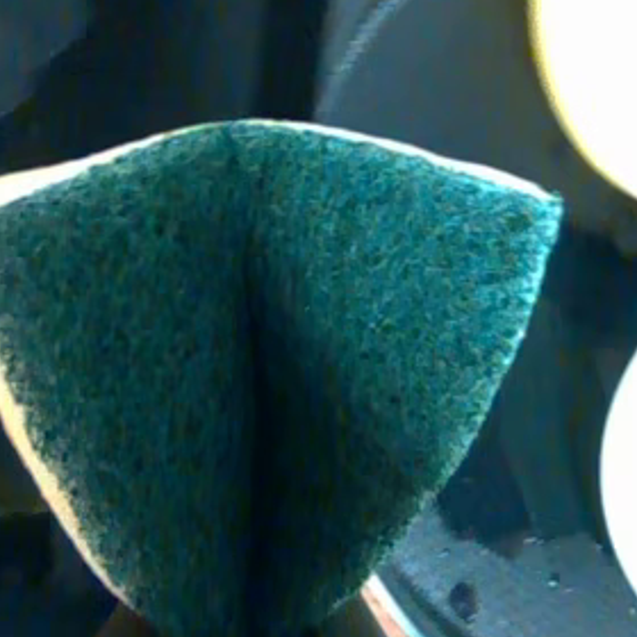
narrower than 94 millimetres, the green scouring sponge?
Yes.

